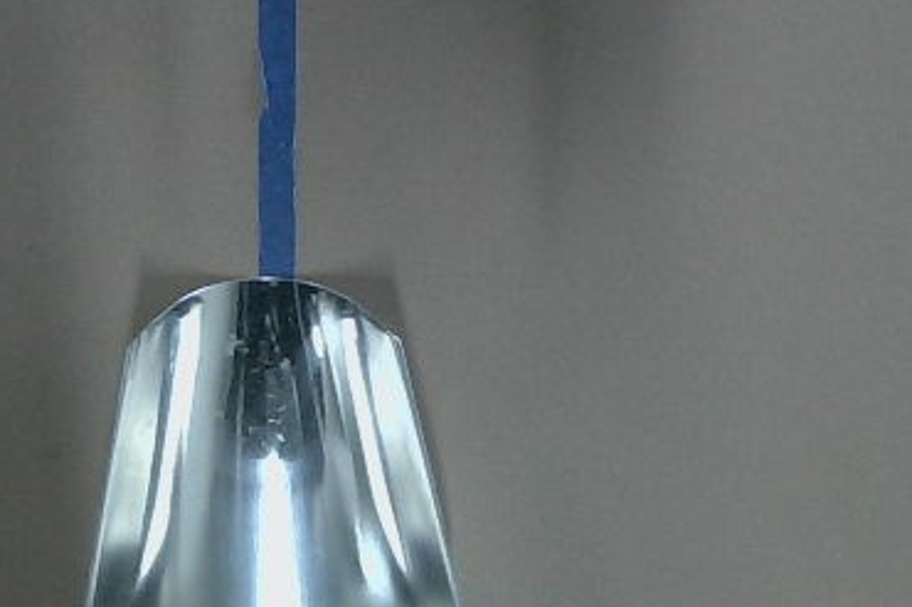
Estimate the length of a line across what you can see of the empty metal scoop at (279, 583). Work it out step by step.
Real size ≈ 9.5 cm
Opposite edges: (92, 583), (454, 583)
Size in the image = 454 - 92 = 362 px
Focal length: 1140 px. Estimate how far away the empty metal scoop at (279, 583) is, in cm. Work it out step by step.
Distance = focal length * real size / size in the image = 1140 * 9.5 / 362 = 29.9 cm
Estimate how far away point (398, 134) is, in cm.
30.4
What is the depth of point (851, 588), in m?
0.327
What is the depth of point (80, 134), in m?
0.301
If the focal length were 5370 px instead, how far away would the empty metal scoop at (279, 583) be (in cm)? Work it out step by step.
Distance = focal length * real size / size in the image = 5370 * 9.5 / 362 = 140.9 cm
